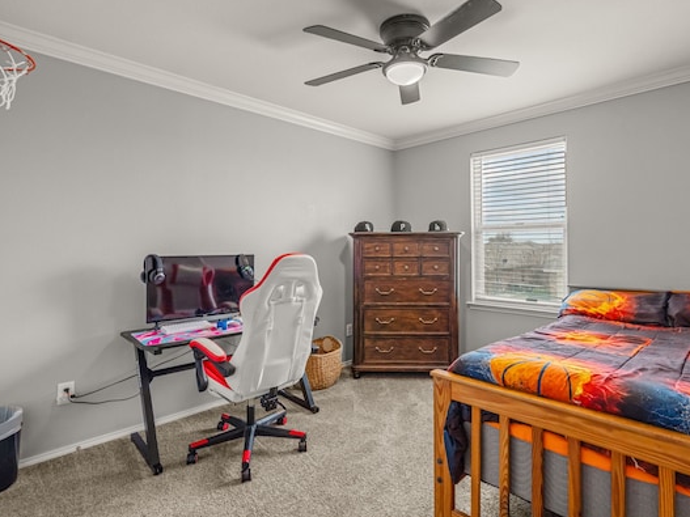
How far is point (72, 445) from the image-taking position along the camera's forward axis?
2.57 metres

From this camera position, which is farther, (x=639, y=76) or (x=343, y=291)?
(x=343, y=291)

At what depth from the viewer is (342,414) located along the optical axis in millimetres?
2970

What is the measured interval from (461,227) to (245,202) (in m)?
2.20

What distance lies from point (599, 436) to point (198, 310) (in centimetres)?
245

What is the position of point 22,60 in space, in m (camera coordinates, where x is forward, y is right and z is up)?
(2.37, -1.87, 1.15)

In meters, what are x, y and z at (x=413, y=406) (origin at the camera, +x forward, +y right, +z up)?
(3.07, 0.53, -1.15)

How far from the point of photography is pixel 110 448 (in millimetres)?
2605

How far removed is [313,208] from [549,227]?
7.29 feet

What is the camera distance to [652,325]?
256cm

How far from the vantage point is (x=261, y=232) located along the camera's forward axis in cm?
349

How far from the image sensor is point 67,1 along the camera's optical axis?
6.76 ft

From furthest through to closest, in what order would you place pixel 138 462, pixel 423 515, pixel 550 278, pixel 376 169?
pixel 376 169 → pixel 550 278 → pixel 138 462 → pixel 423 515

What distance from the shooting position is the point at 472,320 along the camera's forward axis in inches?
159

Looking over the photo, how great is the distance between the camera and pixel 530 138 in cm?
356

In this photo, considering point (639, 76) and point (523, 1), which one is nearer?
point (523, 1)

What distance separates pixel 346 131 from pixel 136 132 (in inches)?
80.5

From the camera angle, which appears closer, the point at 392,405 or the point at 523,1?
the point at 523,1

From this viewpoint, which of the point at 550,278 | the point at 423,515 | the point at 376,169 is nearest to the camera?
the point at 423,515

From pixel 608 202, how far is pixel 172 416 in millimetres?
3799

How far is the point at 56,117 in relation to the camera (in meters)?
2.50

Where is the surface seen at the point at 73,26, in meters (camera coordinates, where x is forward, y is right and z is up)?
(2.29, -1.53, 1.31)

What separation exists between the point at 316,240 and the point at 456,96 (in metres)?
1.83
